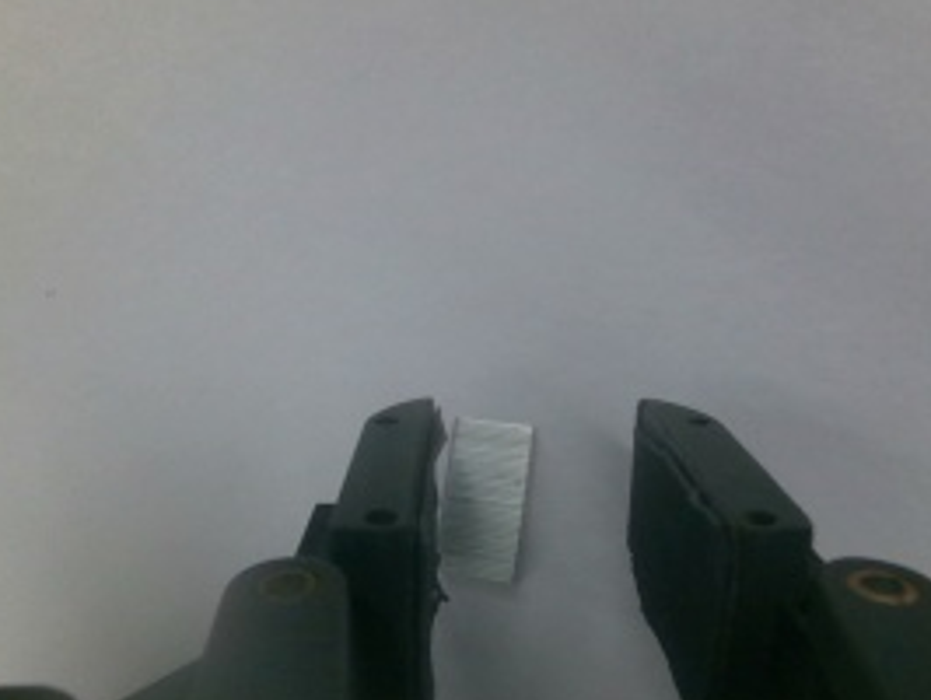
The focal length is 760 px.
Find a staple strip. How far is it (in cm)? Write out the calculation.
Location: (488, 502)
Edge pixels: (476, 577), (492, 421)
Size in pixels = √((492 - 476)² + (577 - 421)²) = 157 px
True size ≈ 2.6 cm
Depth = focal length × true size / size in pixels = 760 × 2.6 / 157 = 12.6 cm
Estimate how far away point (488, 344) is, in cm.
13.0
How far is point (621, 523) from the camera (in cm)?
12.2
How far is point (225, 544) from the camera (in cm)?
13.2
